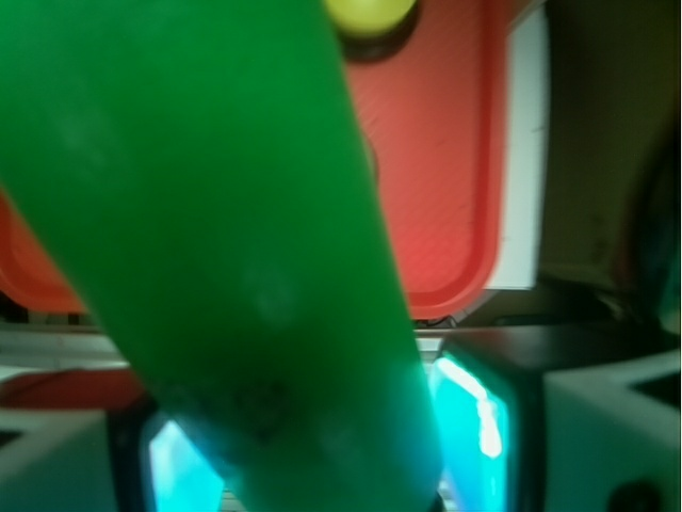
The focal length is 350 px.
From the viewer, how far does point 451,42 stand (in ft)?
0.826

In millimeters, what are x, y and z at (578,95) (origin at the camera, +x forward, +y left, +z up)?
(257, -199, 130)

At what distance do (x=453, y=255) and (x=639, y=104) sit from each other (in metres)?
0.197

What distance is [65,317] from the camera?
258 mm

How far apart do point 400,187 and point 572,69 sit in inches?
6.64

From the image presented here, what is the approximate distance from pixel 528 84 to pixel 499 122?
1.82 inches

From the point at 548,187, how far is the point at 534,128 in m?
0.046

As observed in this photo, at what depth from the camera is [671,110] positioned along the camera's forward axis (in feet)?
0.811

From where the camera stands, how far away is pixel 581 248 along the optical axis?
0.267 metres

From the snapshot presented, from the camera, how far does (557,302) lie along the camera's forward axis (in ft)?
0.888

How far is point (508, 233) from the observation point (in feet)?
0.877

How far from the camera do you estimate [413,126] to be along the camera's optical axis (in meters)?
0.257

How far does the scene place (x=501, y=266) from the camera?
269mm

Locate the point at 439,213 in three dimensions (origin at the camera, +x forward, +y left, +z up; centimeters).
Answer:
(26.3, -8.7, 3.5)

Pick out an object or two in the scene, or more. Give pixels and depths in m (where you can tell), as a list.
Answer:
- solid green cylinder (214, 235)
- red tray (453, 160): 0.260 m
